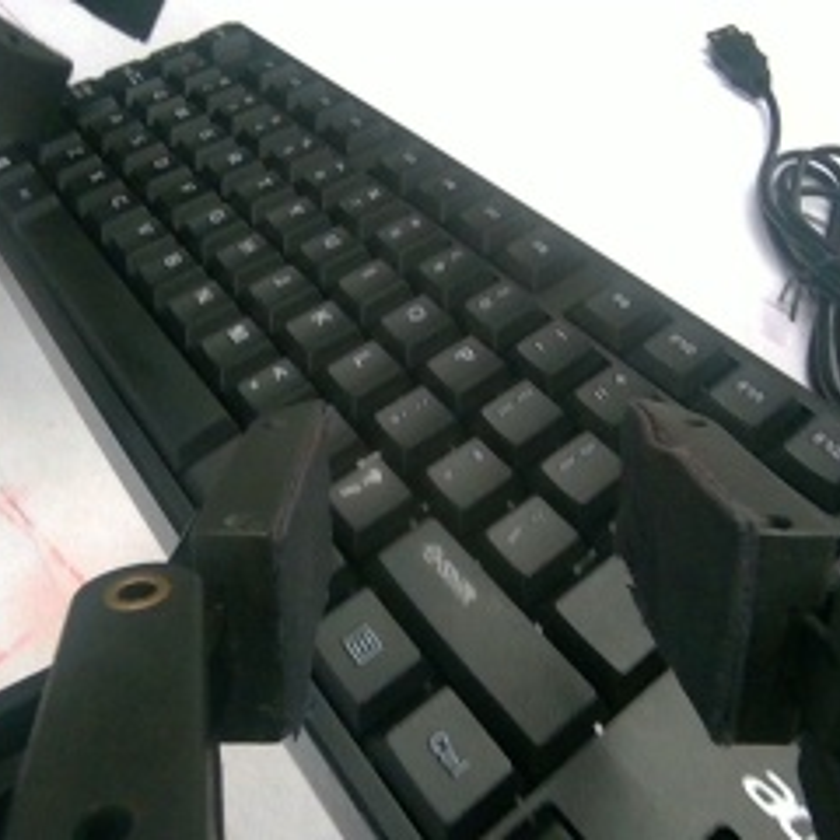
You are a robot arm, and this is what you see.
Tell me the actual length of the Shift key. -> 47 millimeters.
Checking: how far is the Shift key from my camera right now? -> 131 millimeters.
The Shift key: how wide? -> 16 millimeters.
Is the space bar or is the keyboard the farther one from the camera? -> The keyboard.
